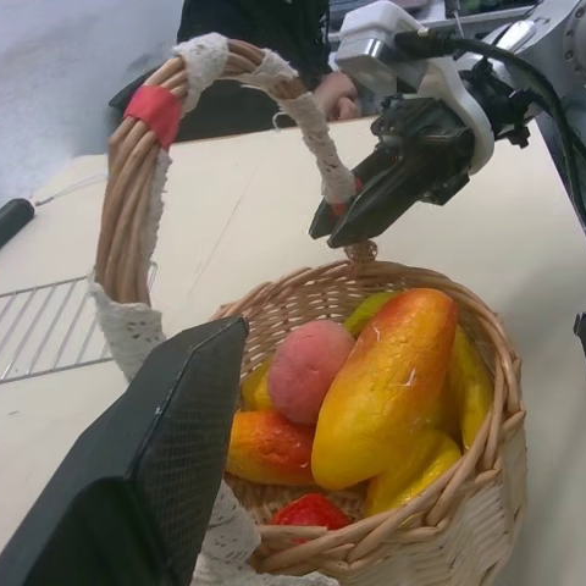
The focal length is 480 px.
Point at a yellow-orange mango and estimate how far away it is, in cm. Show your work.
Pixel: (383, 397)
Opposite edges: (334, 489), (445, 294)
Span in the image = √((445 − 334)² + (489 − 294)²) = 224 px
True span ≈ 11.3 cm
Depth = focal length × true span / span in the image = 480 × 11.3 / 224 = 24.2 cm
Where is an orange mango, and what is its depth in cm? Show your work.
Pixel: (269, 452)
Opposite edges: (269, 484), (273, 412)
Span in the image = √((273 − 269)² + (484 − 412)²) = 72 px
True span ≈ 3.9 cm
Depth = focal length × true span / span in the image = 480 × 3.9 / 72 = 26.0 cm
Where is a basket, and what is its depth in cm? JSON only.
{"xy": [432, 528], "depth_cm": 17.4}
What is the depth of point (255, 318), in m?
0.32
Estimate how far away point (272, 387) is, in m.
0.28
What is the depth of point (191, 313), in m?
0.49
